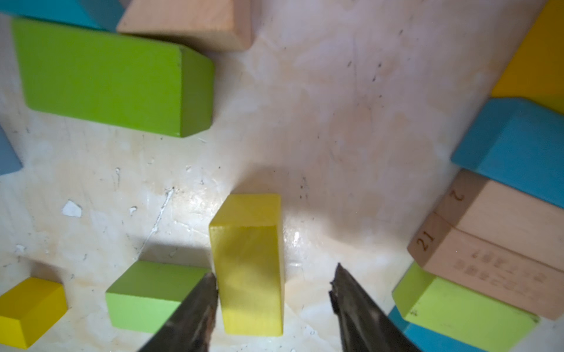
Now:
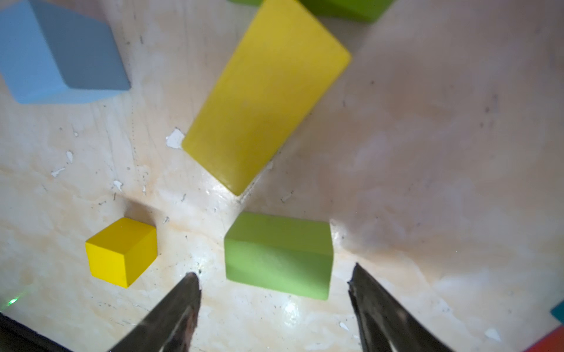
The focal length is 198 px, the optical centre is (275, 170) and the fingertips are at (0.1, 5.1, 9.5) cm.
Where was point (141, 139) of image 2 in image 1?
[38, 209]
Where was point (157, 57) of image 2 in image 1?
[44, 143]
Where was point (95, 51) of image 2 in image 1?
out of view
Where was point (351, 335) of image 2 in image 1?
out of view
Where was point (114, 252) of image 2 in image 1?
[9, 318]
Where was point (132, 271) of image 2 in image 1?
[32, 332]
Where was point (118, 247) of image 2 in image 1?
[14, 312]
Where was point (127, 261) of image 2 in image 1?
[24, 324]
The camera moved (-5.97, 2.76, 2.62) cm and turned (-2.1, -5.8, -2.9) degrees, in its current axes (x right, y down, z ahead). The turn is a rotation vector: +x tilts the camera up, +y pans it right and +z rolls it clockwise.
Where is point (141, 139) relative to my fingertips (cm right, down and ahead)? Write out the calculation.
In image 1: (38, 209)
Lens distortion: small
Without the rotation = (38, 209) rotated by (2.1, 5.8, 2.9) degrees = (81, 188)
Disparity in x = 81 - 141 = -60 px
Pixels from centre = 81 - 275 = -194 px
Depth = (focal length × move right - pixels from centre × move ahead) / disparity = (198 × (-5.97) - (-194) × 2.62) / (-60) = (-1182.06 - (-508.28)) / (-60) = -673.78 / (-60) = 11.2 cm
Right of the camera ≈ -7.6 cm
Down from the camera ≈ -1.6 cm
From the fingertips = (right, down, depth) - fingertips = (-7.6, -1.6, 11.2) - (0.1, 5.1, 9.5) = (-7.7, -6.7, 1.7) cm
Would the fingertips close on that exact spot? no
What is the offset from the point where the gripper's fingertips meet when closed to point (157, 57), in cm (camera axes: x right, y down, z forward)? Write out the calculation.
In image 1: (44, 143)
Lens distortion: small
Without the rotation = (44, 143) rotated by (2.1, 5.8, 2.9) degrees = (87, 129)
Disparity in y = 129 - 57 = 72 px
Pixels from centre = 129 - 170 = -41 px
Depth = (focal length × move down - pixels from centre × move ahead) / disparity = (198 × 2.76 - (-41) × 2.62) / 72 = (546.48 - (-107.42)) / 72 = 653.9 / 72 = 9.1 cm
Right of the camera ≈ -5.4 cm
Down from the camera ≈ -4.8 cm
From the fingertips = (right, down, depth) - fingertips = (-5.4, -4.8, 9.1) - (0.1, 5.1, 9.5) = (-5.5, -9.9, -0.4) cm
Would the fingertips close on that exact spot? no
